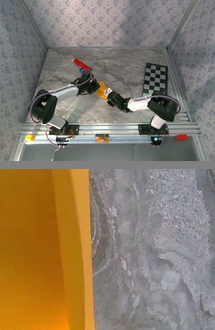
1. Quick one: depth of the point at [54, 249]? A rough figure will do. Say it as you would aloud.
five inches
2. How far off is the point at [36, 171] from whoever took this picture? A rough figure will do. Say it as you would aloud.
five inches
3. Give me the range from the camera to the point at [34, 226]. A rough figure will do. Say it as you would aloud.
five inches
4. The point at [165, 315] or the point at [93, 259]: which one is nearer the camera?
the point at [93, 259]
